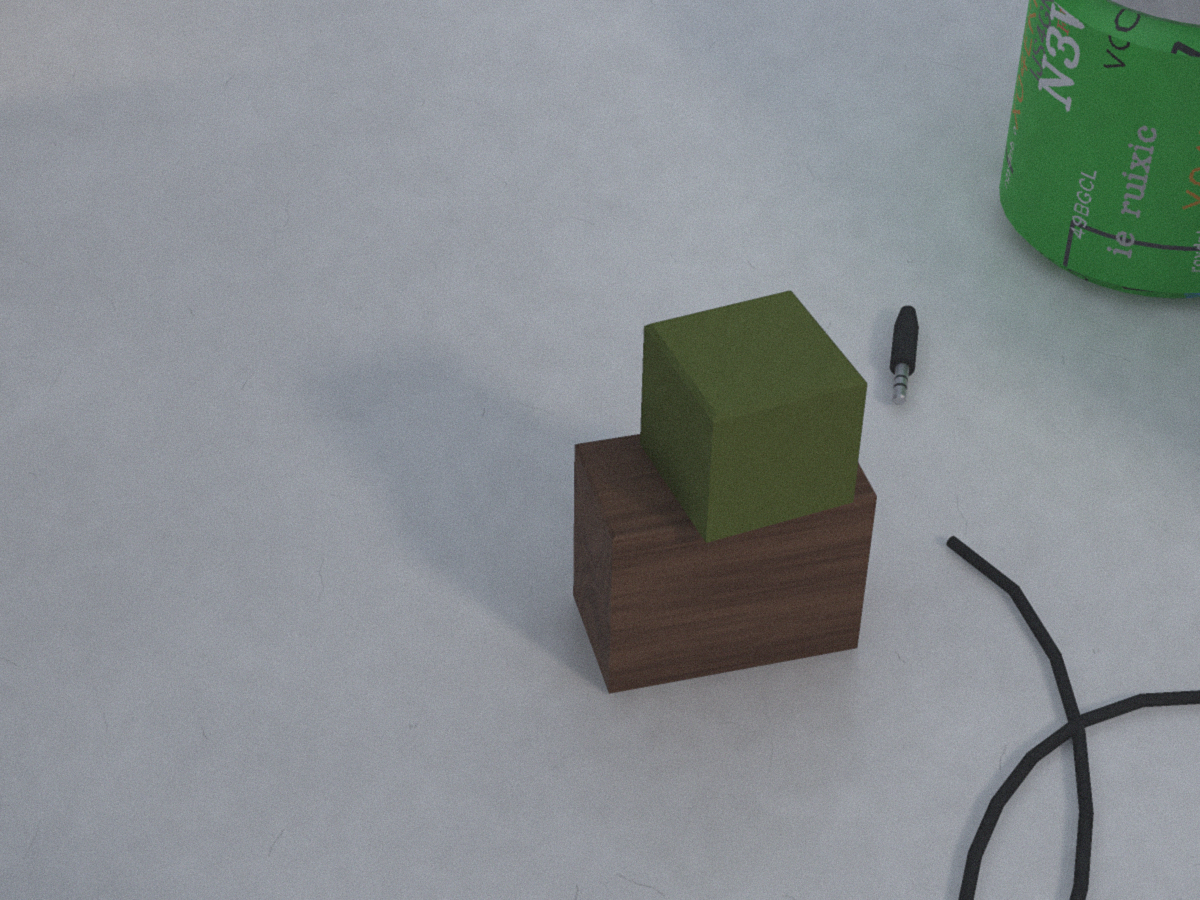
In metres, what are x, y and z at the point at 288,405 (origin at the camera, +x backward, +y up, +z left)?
(-0.536, 0.011, 0.079)

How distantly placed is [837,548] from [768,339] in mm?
51

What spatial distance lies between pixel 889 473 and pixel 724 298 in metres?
0.081

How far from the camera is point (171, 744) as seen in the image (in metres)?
0.449

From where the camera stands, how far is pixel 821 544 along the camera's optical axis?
1.471ft

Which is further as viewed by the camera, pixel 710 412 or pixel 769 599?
pixel 769 599

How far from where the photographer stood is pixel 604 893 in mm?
420

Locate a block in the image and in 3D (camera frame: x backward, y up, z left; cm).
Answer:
[701,589], at (-44.8, -2.9, -2.1)

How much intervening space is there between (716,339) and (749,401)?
2.1 cm

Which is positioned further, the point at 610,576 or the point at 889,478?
the point at 889,478

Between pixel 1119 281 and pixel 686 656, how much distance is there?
0.613ft

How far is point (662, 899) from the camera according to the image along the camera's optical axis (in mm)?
419

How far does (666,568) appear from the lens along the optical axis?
44.1cm

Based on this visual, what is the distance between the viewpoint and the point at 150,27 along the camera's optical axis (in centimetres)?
68.4

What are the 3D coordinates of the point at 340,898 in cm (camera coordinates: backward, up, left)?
(-41.8, -8.8, 5.1)

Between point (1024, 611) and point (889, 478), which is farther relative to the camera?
point (889, 478)

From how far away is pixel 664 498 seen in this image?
0.441m

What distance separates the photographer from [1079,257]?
1.880 ft
